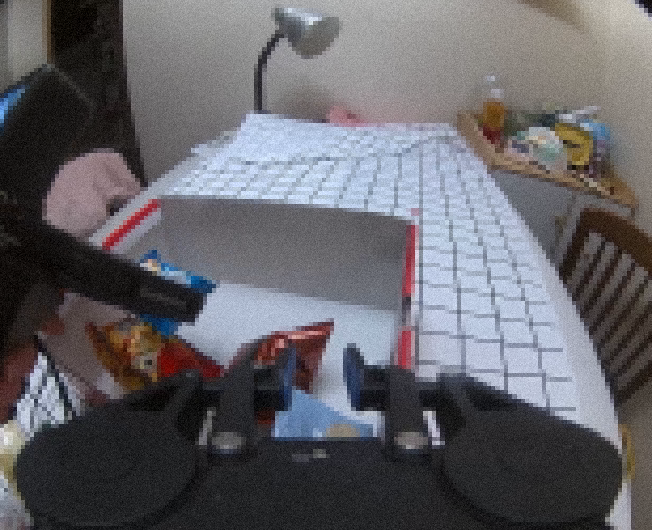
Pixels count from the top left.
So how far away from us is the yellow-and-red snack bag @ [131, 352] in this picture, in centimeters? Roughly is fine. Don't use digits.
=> Nineteen centimetres
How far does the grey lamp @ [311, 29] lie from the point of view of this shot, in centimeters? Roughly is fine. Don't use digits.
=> Fifty-eight centimetres
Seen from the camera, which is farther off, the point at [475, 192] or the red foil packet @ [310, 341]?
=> The point at [475, 192]
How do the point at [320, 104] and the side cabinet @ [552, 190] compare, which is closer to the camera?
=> The side cabinet @ [552, 190]
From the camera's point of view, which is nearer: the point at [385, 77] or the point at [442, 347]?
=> The point at [442, 347]
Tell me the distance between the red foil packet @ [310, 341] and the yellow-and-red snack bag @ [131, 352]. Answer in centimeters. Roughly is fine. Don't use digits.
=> Fourteen centimetres
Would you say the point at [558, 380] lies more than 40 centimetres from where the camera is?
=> No
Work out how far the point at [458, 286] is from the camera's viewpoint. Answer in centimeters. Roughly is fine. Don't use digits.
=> Thirty-five centimetres
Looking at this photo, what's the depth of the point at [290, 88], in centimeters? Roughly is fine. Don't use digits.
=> Ninety-three centimetres
